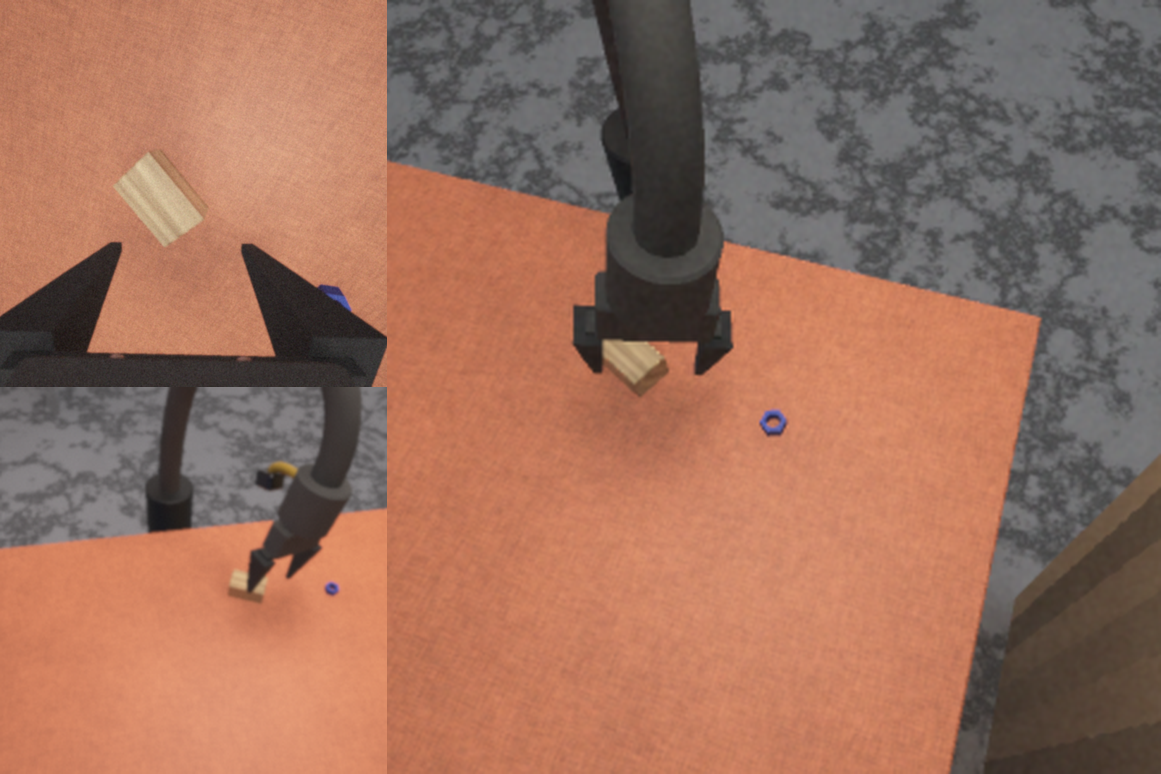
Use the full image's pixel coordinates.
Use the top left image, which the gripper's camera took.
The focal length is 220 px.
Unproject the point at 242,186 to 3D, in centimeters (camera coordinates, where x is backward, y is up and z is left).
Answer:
(-15.7, 0.5, -3.3)

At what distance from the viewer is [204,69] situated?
0.468 ft

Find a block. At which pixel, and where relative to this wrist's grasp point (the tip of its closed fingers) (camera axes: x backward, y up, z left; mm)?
(161, 197), offset (-1, 31, 12)

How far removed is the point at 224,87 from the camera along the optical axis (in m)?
0.143

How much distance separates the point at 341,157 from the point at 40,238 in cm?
24.9

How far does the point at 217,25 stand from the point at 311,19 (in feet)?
0.166

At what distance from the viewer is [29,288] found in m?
0.222

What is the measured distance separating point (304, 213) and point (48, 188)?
20.3 cm

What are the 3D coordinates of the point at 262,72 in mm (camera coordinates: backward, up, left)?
(-138, 72, -40)

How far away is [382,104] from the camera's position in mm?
133

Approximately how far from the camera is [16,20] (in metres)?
0.155

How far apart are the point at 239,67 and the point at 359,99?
6.9cm

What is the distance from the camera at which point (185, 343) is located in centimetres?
20.1

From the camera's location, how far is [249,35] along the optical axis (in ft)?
0.441

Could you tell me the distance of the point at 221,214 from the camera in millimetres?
165
